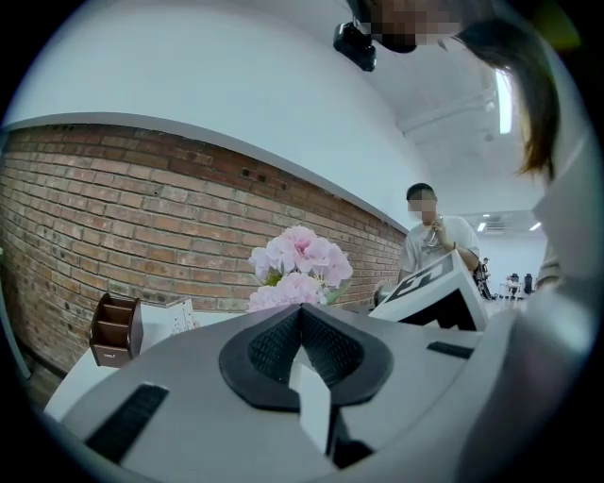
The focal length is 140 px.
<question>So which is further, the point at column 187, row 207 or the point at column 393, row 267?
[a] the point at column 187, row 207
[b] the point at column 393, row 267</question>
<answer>b</answer>
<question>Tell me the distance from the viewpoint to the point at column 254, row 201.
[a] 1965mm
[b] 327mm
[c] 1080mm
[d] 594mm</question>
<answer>d</answer>
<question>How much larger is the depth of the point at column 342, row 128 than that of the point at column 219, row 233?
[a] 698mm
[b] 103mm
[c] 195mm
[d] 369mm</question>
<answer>c</answer>
